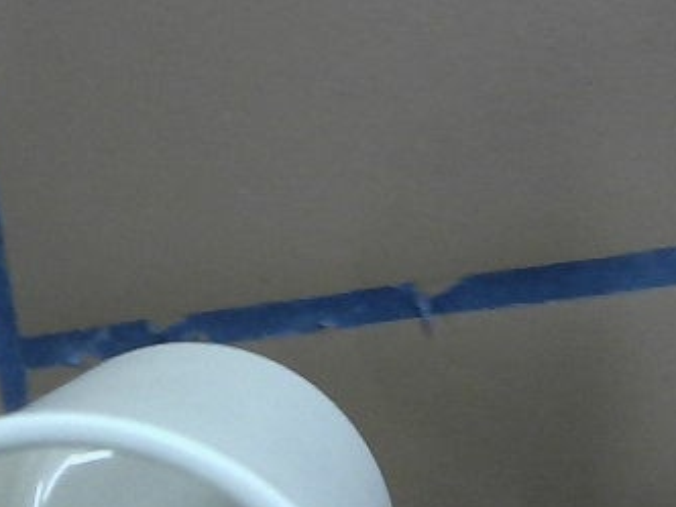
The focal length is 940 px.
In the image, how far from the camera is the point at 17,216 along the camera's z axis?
27.7cm

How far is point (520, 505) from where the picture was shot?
0.841 ft

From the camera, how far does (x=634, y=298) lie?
0.807ft

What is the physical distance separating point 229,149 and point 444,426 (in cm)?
9.6

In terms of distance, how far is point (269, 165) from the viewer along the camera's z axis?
0.261 meters

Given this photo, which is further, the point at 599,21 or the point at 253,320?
the point at 253,320

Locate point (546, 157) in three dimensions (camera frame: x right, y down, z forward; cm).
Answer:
(5.4, -2.5, 24.7)

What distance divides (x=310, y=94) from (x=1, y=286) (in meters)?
0.110

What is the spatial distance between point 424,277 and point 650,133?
0.227 ft

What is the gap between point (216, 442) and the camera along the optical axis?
16.7cm

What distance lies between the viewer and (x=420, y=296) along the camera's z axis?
25.5cm

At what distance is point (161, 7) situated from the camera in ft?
0.862

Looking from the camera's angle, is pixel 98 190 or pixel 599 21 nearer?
pixel 599 21

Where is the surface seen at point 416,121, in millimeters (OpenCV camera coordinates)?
(21, -36, 252)

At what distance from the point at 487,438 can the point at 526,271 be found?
0.045 metres

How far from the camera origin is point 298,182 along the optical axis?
0.853 ft

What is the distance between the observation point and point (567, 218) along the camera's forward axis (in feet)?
0.811

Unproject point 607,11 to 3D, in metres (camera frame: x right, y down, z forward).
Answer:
(0.069, -0.062, 0.240)

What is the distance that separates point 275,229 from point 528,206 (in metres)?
0.069

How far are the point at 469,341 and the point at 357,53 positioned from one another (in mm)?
83
